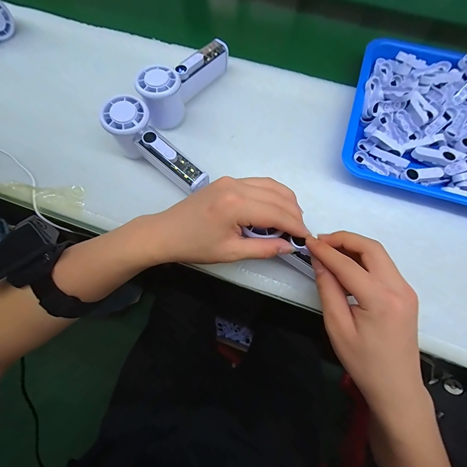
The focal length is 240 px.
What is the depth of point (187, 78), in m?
0.32
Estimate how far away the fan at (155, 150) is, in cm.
30.0
